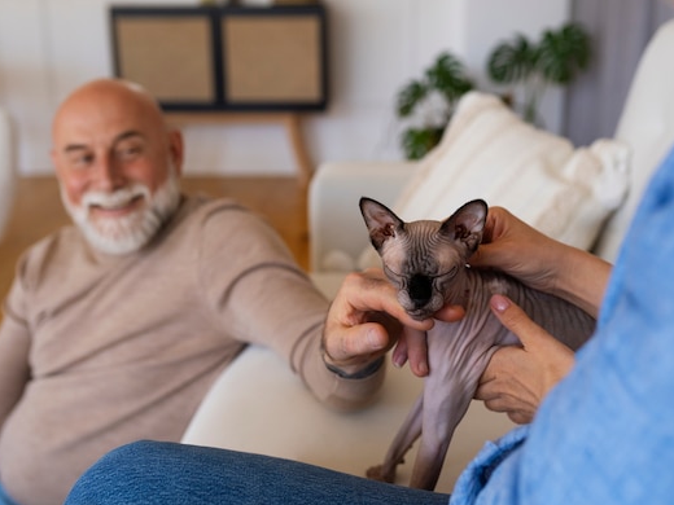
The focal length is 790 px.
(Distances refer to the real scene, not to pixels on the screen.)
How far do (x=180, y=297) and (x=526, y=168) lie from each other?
2.06ft

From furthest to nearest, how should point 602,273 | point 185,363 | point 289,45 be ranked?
1. point 289,45
2. point 185,363
3. point 602,273

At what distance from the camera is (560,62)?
11.2ft

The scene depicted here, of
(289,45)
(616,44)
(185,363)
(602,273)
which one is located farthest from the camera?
(289,45)

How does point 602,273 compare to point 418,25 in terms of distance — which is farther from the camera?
point 418,25

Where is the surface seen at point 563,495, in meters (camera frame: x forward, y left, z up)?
(0.42, -0.12, -0.13)

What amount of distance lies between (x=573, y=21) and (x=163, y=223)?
9.47 feet

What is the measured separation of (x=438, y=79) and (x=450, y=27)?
3.15ft

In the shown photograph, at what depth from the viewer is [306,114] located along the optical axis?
4877 mm

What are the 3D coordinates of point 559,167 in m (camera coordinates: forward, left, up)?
(1.37, -0.39, 0.15)

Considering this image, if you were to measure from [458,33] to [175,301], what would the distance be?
326cm

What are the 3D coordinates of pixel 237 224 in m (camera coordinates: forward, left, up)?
(1.32, 0.16, 0.05)

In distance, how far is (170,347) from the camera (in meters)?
1.29

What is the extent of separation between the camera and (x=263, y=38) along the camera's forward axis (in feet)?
14.5

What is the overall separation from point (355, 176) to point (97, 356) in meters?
0.91

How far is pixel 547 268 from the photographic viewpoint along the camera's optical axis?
753mm

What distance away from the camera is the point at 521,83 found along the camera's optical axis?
3.83m

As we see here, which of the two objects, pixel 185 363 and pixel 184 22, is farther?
pixel 184 22

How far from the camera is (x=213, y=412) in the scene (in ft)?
3.65

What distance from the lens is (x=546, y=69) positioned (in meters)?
3.50

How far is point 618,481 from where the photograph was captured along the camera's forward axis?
395 millimetres

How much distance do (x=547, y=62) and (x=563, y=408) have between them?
10.8 ft

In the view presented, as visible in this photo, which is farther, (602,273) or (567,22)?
(567,22)
